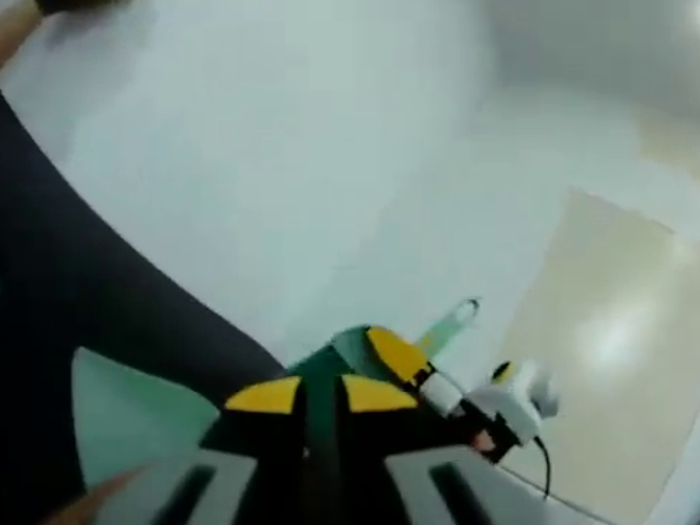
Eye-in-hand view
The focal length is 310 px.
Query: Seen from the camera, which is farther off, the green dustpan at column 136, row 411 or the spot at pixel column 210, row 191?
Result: The spot at pixel column 210, row 191.
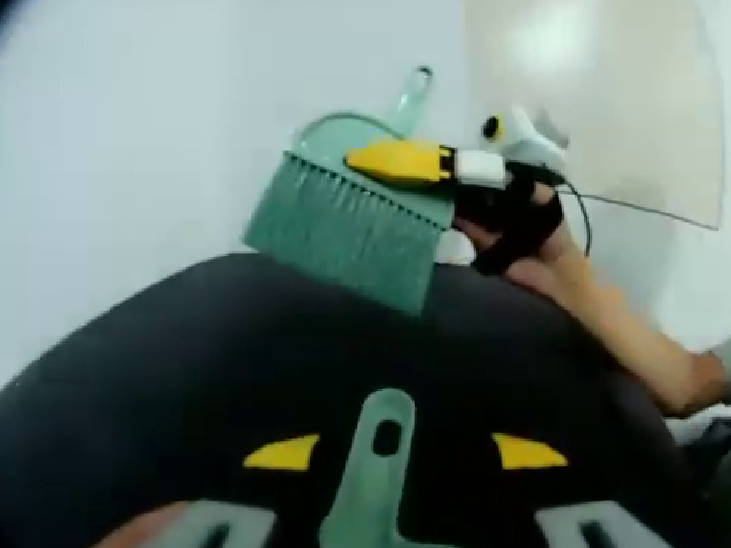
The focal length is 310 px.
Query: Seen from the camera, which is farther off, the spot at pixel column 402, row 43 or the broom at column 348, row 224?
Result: The spot at pixel column 402, row 43.
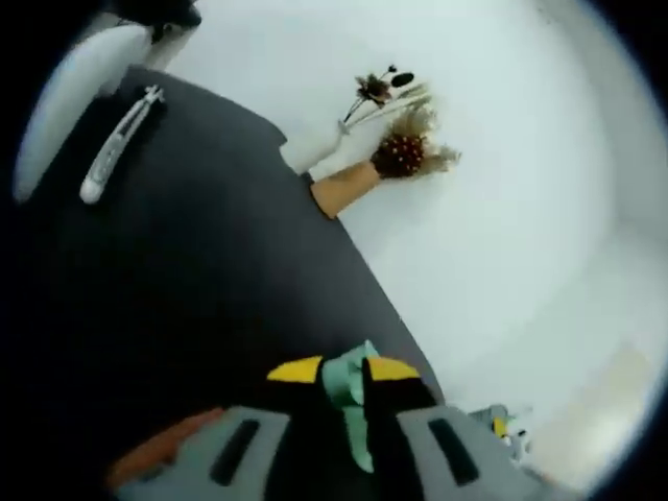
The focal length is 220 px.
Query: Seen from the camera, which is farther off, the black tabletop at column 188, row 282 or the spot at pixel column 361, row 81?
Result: The spot at pixel column 361, row 81.
